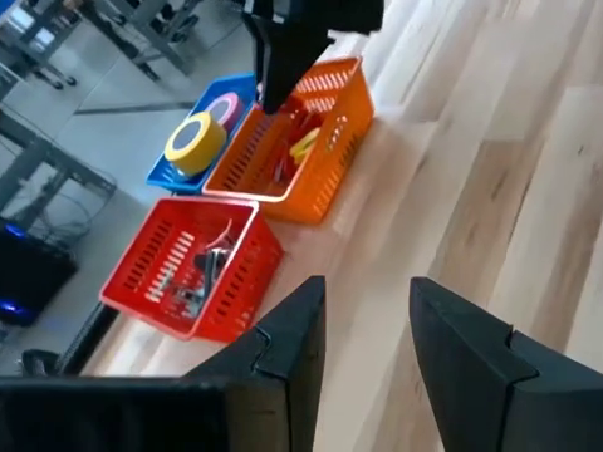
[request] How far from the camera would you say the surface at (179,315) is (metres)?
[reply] Roughly 0.38m.
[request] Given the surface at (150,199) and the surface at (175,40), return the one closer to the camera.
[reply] The surface at (150,199).
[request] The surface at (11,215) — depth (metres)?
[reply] Roughly 2.78m.
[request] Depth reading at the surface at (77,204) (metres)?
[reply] Roughly 2.93m.
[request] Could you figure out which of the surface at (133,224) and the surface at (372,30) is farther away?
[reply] The surface at (133,224).
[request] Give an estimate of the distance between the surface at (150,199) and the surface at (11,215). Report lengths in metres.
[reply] Roughly 1.05m.
